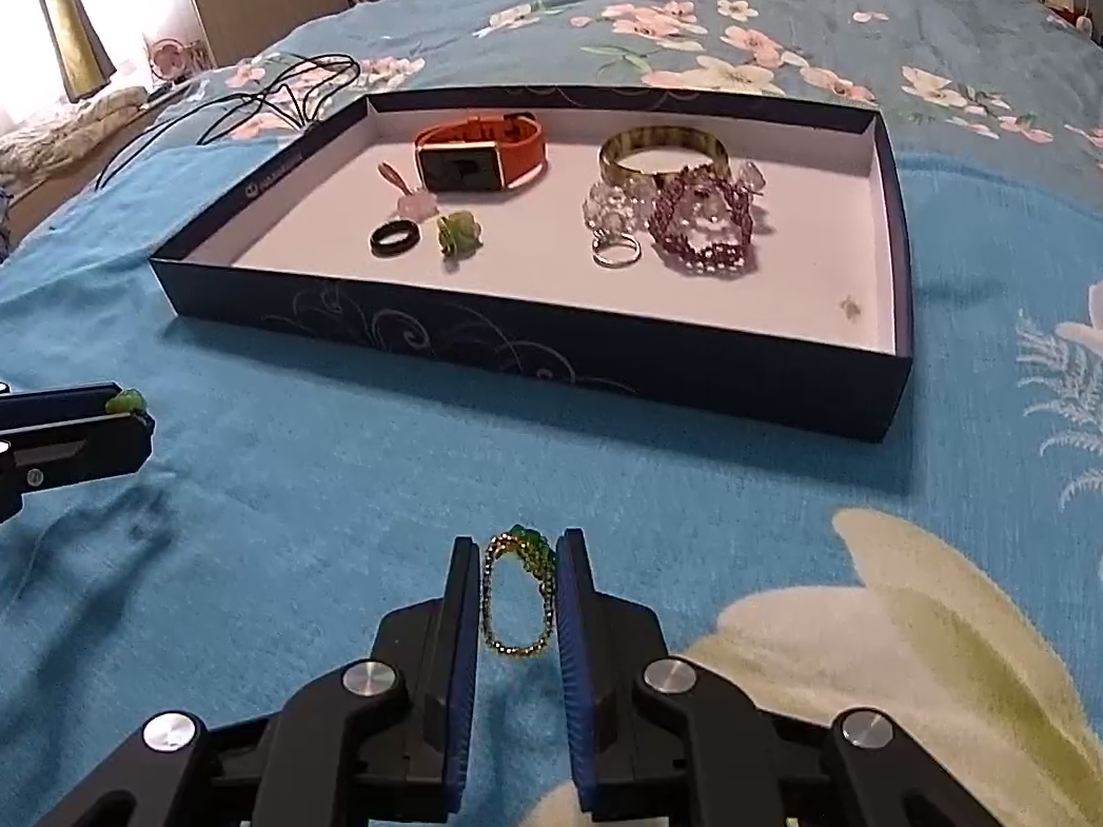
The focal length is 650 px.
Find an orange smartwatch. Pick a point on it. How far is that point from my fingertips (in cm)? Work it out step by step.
Where the fingertips would meet: pixel (517, 576), depth ≈ 12.9 cm
Orange smartwatch: pixel (483, 151), depth ≈ 28.3 cm
Ahead = object depth − fingertip depth = 28.3 − 12.9 = 15.4 cm
Right of the fingertips ≈ -1.5 cm
Down from the fingertips ≈ -15.0 cm
Straight-line distance = √(ahead² + right² + down²) = √(15.4² + (-1.5)² + (-15.0)²) = 21.6 cm
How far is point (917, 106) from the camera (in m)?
0.52
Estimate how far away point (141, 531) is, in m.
0.18
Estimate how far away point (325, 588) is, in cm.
16.1
